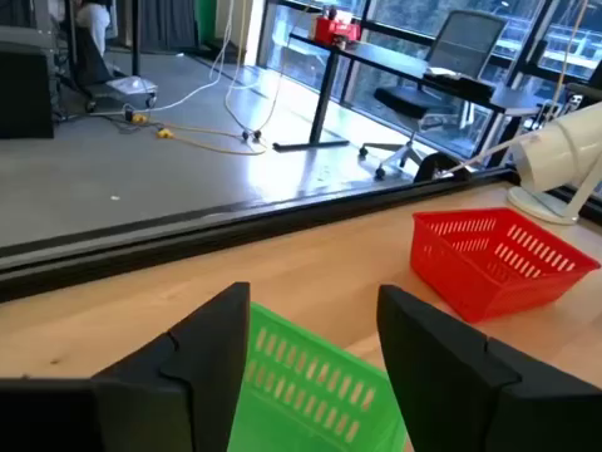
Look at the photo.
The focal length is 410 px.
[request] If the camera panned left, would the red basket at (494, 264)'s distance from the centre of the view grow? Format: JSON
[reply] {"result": "yes"}
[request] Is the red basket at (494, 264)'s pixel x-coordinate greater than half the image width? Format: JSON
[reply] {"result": "yes"}
